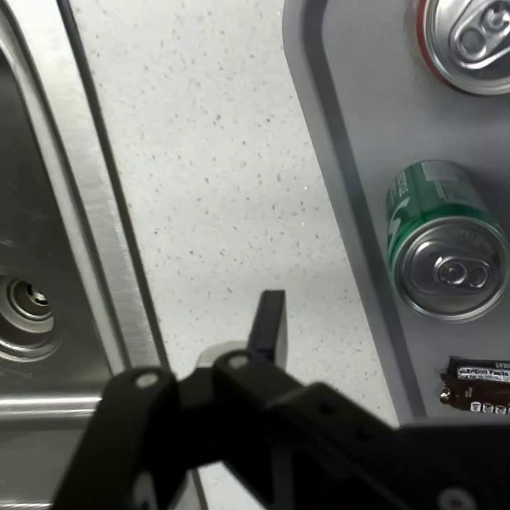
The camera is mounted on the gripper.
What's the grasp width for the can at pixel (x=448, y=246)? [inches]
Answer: 2.0 in
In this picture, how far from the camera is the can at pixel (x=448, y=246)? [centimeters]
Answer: 23.0 cm
